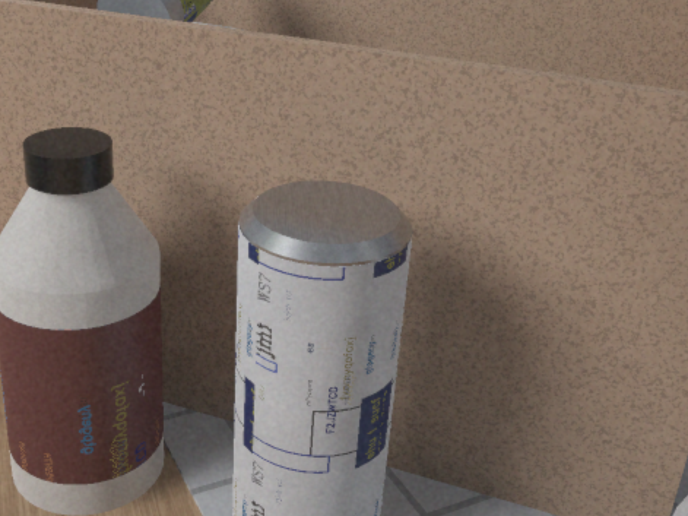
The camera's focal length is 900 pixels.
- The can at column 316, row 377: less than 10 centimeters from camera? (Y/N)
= N
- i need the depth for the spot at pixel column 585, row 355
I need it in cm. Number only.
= 32.7
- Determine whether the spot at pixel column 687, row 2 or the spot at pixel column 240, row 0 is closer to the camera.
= spot at pixel column 687, row 2
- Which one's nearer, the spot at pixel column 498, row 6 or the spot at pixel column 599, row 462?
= spot at pixel column 599, row 462
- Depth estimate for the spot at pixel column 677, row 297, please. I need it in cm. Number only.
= 30.7
